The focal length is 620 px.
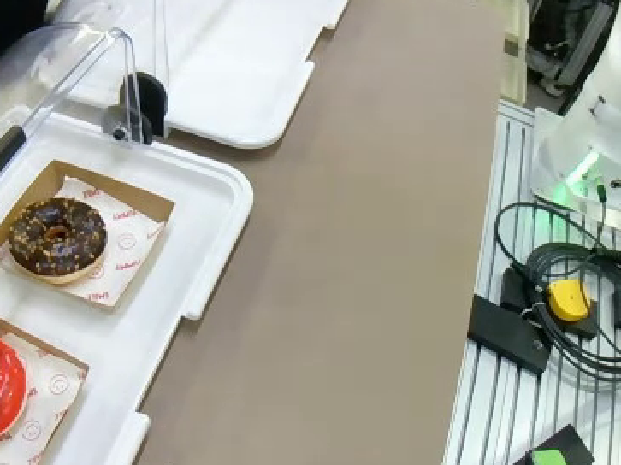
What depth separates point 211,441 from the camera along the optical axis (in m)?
0.491

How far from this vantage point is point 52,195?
58.9 cm

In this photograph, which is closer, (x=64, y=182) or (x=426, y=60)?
(x=64, y=182)

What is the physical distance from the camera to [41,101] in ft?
1.424

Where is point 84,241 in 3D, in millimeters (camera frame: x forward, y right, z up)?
(552, -210, -6)

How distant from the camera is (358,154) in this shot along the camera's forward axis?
2.384 feet

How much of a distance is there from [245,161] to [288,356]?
23.9 cm

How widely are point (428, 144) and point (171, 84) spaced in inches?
12.78

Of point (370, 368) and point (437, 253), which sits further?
point (437, 253)

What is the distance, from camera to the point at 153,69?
0.644m

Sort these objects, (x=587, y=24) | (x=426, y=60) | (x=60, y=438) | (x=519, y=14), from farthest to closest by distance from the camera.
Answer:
1. (x=587, y=24)
2. (x=519, y=14)
3. (x=426, y=60)
4. (x=60, y=438)

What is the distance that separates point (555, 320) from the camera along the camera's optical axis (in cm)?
79.5

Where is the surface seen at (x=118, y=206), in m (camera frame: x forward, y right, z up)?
(0.598, -0.190, 0.029)

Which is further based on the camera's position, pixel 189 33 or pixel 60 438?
pixel 189 33

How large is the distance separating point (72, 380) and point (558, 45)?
2.508 m

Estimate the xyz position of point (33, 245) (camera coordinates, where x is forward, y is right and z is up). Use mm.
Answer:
(533, -255, -8)

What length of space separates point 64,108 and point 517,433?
2.179 feet

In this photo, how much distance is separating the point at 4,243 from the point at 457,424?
1.786 feet

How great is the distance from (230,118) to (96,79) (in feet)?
0.565

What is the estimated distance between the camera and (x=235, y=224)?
0.603 meters

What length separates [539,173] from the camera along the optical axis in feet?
3.256

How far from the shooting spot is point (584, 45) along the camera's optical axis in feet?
7.393

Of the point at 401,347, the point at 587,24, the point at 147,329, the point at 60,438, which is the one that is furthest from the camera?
the point at 587,24
